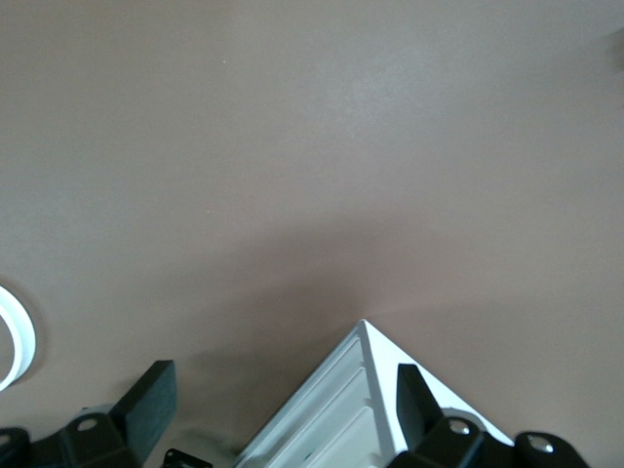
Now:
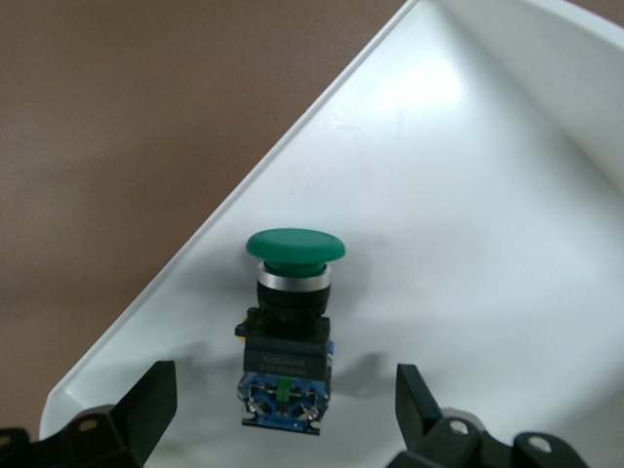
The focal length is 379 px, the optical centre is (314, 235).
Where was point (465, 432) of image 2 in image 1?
on the gripper
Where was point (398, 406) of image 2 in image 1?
on the gripper
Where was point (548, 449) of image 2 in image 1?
on the gripper
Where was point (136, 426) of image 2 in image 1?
on the gripper
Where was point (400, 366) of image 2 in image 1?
on the gripper
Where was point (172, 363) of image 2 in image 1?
on the gripper
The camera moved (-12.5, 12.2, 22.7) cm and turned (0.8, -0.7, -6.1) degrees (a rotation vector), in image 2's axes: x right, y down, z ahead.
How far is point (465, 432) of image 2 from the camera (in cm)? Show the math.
In image 1: it moves with the camera, so can't triangulate
Depth by eye ≈ 10.1 cm
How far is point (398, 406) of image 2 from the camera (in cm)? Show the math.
In image 1: it moves with the camera, so can't triangulate
Depth by eye ≈ 14.3 cm
